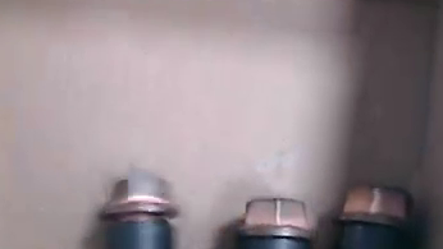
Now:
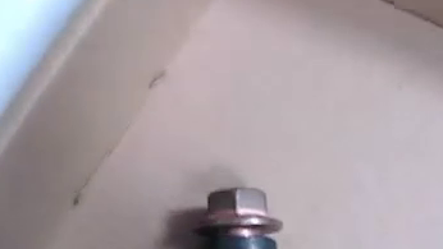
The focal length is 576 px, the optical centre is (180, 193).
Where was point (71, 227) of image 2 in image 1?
out of view
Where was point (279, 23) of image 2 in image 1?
[30, 31]
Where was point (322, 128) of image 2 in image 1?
[87, 112]
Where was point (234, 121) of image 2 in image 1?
[12, 133]
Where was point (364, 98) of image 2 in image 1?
[117, 72]
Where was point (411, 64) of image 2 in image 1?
[151, 25]
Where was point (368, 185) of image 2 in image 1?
[138, 149]
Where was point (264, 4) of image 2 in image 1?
[13, 18]
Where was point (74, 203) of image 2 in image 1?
out of view
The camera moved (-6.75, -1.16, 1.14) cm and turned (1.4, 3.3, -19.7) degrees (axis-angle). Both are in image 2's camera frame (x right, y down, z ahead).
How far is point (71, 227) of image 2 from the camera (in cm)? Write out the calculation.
Same point in image 1: out of view, so can't triangulate
Estimated depth ≈ 15.3 cm
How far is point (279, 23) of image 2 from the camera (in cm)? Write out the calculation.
Same point in image 1: (30, 31)
Lens distortion: small
Without the rotation = (30, 31) rotated by (-1.4, -3.3, 19.7) degrees = (58, -3)
Disparity in x = 58 - 279 = -221 px
Pixels from centre = 58 - 180 = -122 px
Depth = (focal length × move right - pixels from centre × move ahead) / disparity = (576 × (-6.75) - (-122) × 1.14) / (-221) = (-3888 - (-139.08)) / (-221) = -3748.92 / (-221) = 17.0 cm
